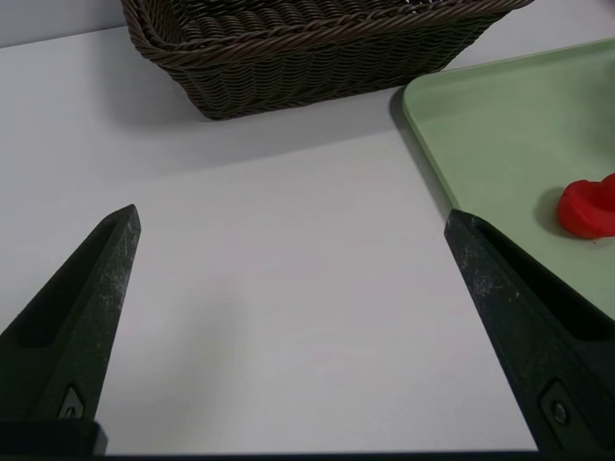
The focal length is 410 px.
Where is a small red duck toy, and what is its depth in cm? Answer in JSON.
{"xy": [597, 203], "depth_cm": 28.1}
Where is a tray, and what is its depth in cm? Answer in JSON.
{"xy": [534, 122], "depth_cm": 34.7}
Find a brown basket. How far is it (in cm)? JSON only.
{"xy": [258, 55], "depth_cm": 27.4}
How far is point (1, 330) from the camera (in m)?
0.283
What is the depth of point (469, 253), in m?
0.109
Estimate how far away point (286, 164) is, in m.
0.339
